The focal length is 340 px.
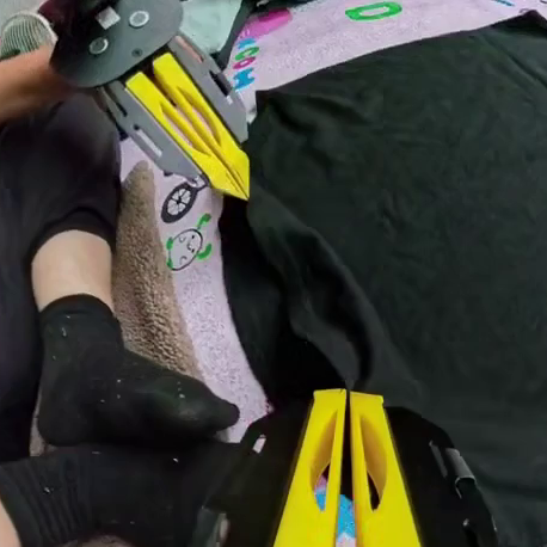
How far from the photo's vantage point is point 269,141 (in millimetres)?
615

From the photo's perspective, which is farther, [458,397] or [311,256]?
[311,256]

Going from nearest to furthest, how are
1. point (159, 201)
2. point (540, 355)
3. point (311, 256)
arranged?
1. point (540, 355)
2. point (311, 256)
3. point (159, 201)

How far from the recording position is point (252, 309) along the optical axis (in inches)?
18.64

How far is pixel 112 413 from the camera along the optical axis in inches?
12.61

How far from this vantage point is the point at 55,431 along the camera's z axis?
0.403m

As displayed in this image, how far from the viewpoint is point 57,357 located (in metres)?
0.443

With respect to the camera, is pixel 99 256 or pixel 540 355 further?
pixel 99 256

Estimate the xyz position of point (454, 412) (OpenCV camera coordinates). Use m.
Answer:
(0.197, 0.142, 0.305)

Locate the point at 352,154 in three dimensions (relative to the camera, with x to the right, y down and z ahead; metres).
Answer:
(0.114, -0.191, 0.521)

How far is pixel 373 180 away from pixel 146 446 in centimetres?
46.5

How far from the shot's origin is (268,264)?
491 mm

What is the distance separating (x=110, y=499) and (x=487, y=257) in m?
0.564

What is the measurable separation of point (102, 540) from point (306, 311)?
0.498 m

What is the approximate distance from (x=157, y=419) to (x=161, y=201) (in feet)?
1.652

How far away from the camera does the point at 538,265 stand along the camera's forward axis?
33.5 cm

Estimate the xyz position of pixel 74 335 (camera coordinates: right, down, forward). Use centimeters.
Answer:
(-29.9, 6.8, 46.4)

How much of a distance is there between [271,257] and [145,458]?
0.311 m

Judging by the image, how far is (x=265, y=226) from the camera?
50.7 cm

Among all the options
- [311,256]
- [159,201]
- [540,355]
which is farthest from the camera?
[159,201]

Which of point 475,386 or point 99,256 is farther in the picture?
point 99,256

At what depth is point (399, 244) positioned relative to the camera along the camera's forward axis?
42.0cm

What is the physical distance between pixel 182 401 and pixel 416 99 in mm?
588
